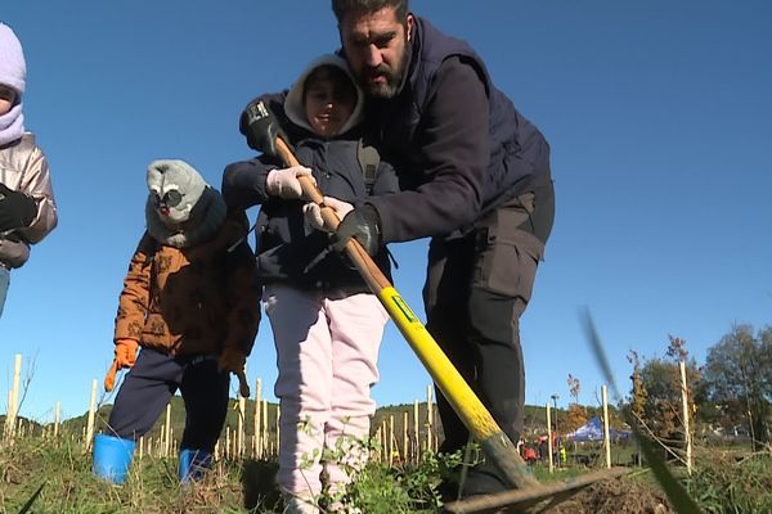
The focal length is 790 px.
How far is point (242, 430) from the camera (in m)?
3.473
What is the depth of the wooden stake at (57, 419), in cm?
434.8
